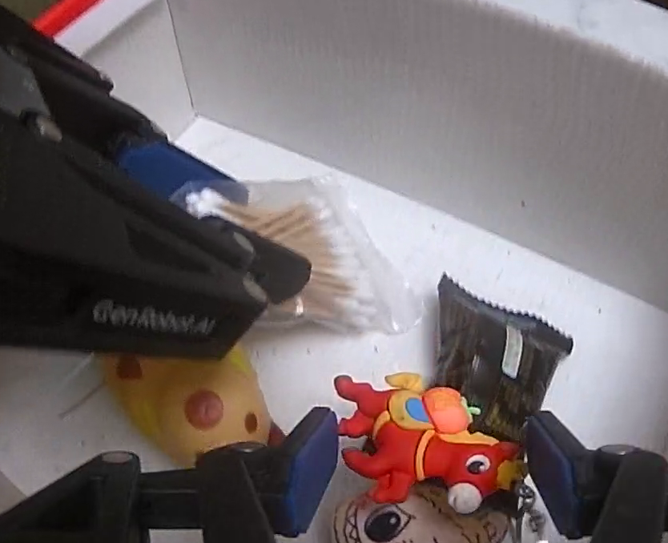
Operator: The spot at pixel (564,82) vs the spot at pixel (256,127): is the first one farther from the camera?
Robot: no
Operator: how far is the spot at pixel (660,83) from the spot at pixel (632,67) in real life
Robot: 10mm
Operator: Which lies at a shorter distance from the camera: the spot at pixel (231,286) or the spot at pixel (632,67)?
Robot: the spot at pixel (231,286)
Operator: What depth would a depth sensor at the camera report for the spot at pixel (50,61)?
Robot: 158mm
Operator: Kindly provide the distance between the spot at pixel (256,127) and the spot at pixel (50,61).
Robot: 146mm
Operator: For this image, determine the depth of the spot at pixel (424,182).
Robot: 260mm
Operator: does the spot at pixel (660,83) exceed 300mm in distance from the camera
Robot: no
